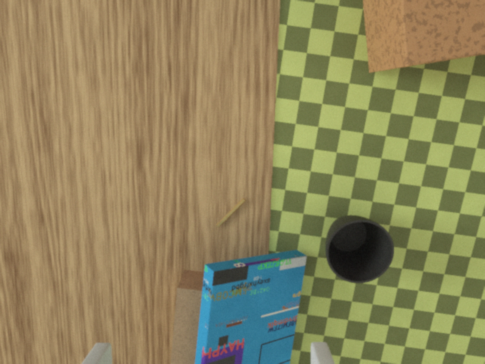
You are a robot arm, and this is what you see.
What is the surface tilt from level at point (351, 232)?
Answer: 0°
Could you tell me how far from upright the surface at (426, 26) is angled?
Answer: 90°
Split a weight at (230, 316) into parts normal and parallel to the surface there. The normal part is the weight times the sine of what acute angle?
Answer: 55°
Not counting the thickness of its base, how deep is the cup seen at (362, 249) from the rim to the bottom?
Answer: 1.5 in
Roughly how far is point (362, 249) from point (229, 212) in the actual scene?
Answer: 4.5 in
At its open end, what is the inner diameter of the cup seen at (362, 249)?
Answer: 1.8 in
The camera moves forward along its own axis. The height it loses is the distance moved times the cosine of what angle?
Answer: 12°
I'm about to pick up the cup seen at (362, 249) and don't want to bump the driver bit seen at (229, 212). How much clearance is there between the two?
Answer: 2.8 in
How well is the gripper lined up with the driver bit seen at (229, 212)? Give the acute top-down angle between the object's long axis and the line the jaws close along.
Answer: 45°
